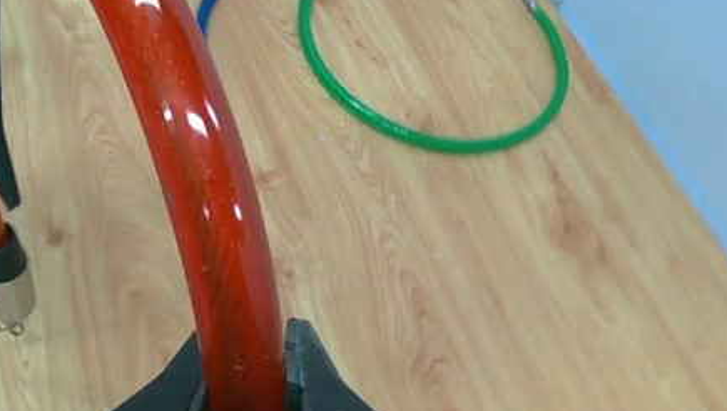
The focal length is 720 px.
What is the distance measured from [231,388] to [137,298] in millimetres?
430

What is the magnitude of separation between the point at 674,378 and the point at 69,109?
545 mm

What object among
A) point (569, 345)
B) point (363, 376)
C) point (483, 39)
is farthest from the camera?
point (483, 39)

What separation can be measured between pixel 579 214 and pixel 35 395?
0.488 m

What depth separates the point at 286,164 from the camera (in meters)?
0.616

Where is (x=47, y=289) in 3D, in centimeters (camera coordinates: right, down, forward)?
(-22.4, 6.0, 48.7)

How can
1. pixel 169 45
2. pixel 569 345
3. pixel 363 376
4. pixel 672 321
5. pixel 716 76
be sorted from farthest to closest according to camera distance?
pixel 716 76 → pixel 672 321 → pixel 569 345 → pixel 363 376 → pixel 169 45

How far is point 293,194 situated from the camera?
0.600 m

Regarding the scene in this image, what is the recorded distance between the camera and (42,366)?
0.455 metres

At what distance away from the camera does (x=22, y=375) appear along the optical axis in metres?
0.448

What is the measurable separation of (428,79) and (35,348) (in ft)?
1.477

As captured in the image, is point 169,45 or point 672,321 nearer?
point 169,45

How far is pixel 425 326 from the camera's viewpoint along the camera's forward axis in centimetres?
56.3

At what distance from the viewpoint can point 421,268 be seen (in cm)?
59.5

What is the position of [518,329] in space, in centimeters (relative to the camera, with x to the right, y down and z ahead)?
(12.3, 10.1, 58.8)

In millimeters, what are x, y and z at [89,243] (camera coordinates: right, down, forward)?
(-205, 28, 518)

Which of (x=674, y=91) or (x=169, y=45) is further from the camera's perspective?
(x=674, y=91)

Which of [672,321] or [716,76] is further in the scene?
[716,76]

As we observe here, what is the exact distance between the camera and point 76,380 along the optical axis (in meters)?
0.457

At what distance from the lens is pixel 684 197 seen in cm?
73.7

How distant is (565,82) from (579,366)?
32.1 centimetres

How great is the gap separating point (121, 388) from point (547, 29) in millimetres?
603

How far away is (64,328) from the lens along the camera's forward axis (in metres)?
0.475
